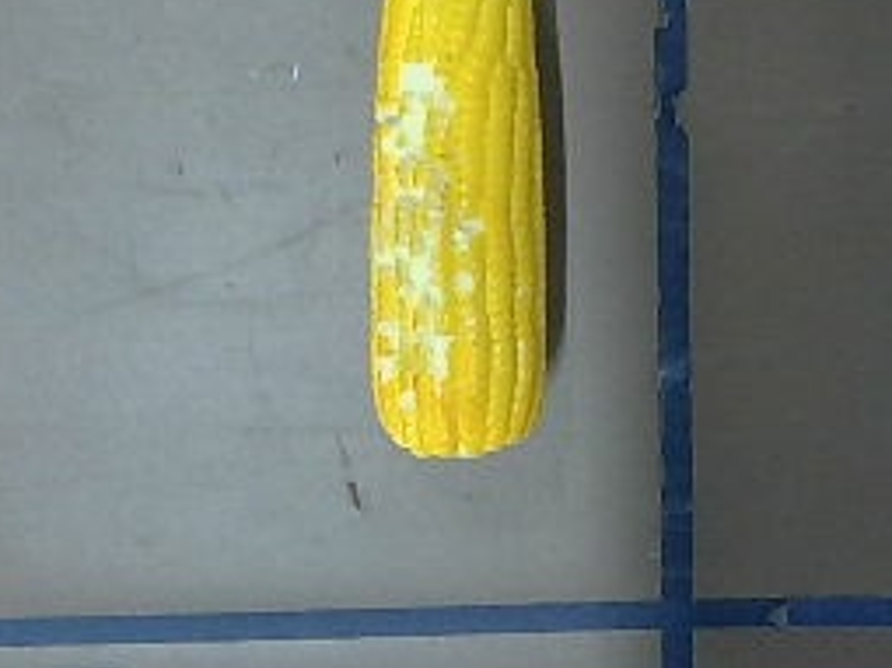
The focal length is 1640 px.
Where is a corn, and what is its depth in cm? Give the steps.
Location: (452, 110)
Edge pixels: (376, 138), (540, 138)
Size in the image = 540 - 376 = 164 px
True size ≈ 4.6 cm
Distance = focal length × true size / size in the image = 1640 × 4.6 / 164 = 46.0 cm
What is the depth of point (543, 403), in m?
0.520
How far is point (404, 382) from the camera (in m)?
0.463
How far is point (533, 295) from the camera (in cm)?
46.7
